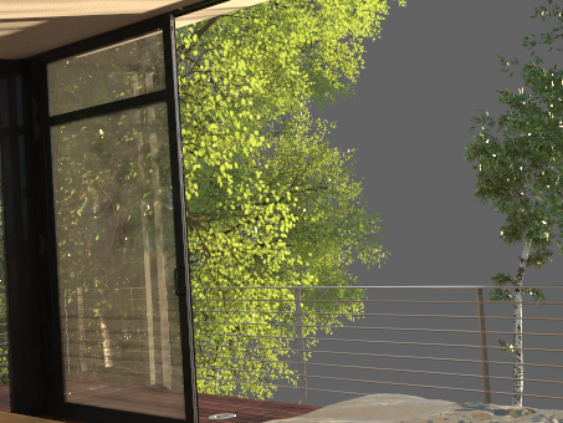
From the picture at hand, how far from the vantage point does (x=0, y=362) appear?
787 centimetres

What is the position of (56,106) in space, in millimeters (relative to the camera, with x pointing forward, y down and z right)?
(7721, -724, -1516)

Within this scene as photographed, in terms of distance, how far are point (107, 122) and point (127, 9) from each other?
4.17ft

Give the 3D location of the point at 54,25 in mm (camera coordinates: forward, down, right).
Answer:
(6250, -1035, -1248)

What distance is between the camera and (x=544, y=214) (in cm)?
2406

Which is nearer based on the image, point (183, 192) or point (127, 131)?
point (183, 192)

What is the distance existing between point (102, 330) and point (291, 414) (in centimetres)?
135

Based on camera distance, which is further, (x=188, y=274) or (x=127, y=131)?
(x=127, y=131)

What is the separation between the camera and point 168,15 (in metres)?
6.56

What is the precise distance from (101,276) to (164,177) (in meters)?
1.01

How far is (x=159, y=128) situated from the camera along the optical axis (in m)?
6.71

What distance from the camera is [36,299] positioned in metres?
8.04

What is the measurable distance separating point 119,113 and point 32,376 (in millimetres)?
2096

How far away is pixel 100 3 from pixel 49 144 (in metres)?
2.40

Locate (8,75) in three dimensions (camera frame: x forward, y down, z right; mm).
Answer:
(7971, -963, -1896)

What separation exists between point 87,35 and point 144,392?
2263mm

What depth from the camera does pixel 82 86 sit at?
7425 millimetres

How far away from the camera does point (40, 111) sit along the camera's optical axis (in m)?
7.97

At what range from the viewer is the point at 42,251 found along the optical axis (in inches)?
316

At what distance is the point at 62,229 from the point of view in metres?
7.72
